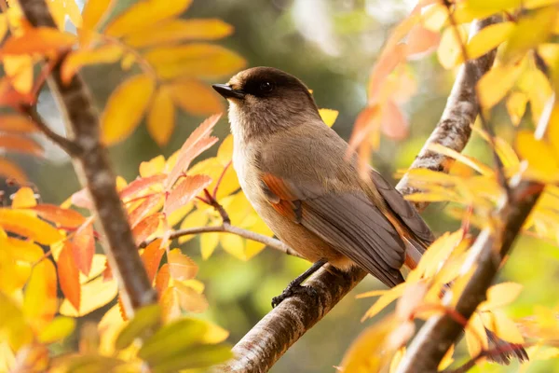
Determine whether the yellow leaf seen at (179, 32) is positioned farther from the camera than the red leaf seen at (193, 148). (Y/N) Answer: N
Point (270, 178) is how far from the camera? Use a full sentence. Answer: Point (270, 178) has a depth from the camera of 32.6in.
What's the z-distance of point (307, 171) from the camera? Use a full sentence. Answer: The distance from the camera to point (307, 171) is 32.8in.
